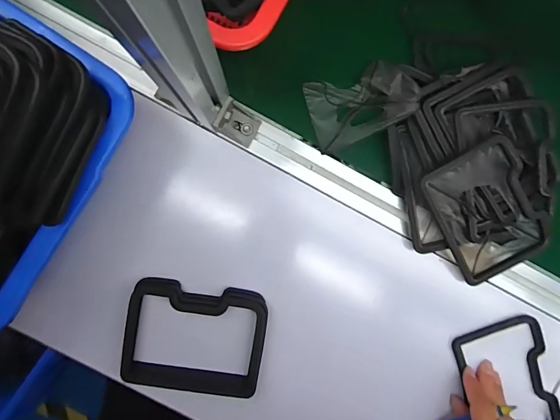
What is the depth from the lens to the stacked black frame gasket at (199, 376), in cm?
43.9
